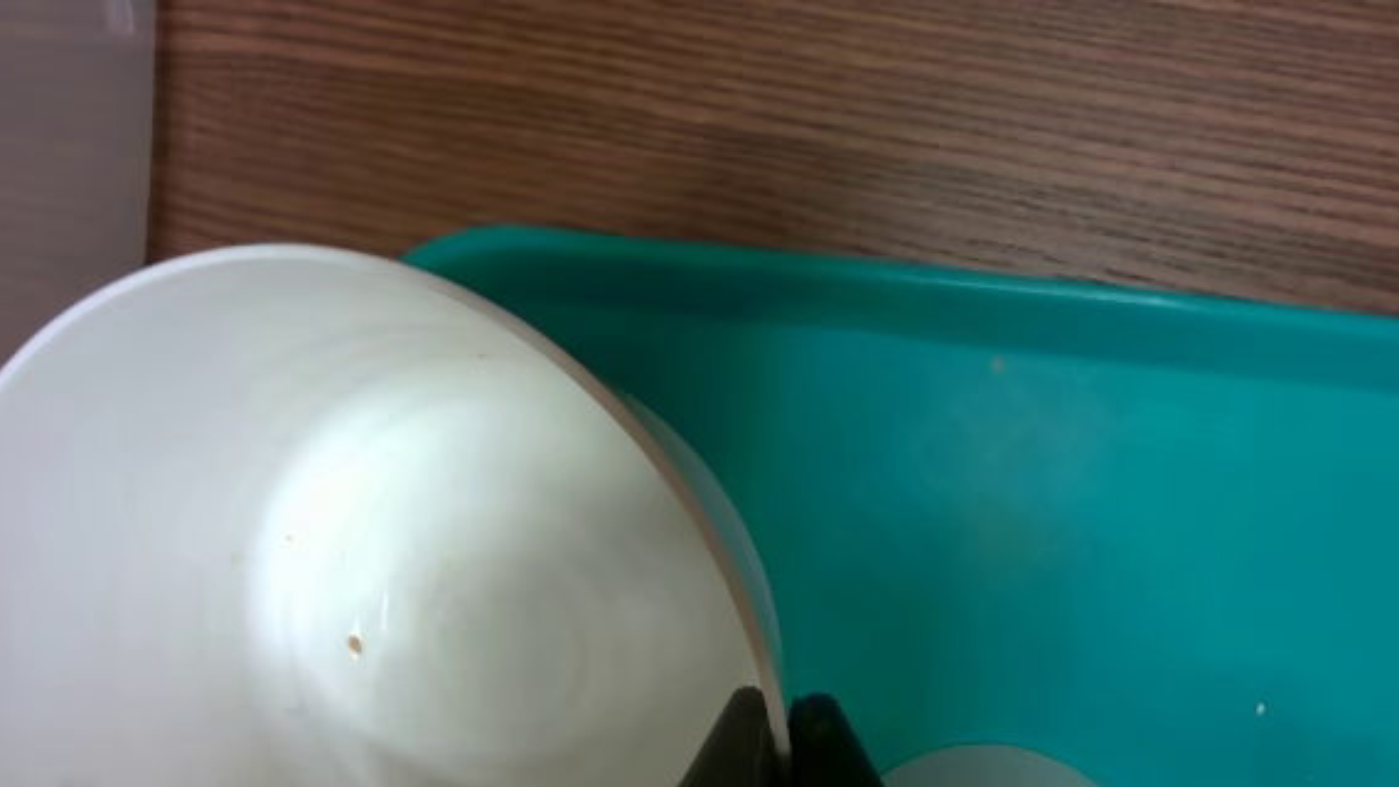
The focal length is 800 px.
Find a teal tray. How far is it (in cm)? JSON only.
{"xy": [1151, 517], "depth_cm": 17.8}
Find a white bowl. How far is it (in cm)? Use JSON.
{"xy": [379, 643], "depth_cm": 12.7}
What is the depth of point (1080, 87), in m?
0.177
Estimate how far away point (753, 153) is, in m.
0.182
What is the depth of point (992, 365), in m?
0.178
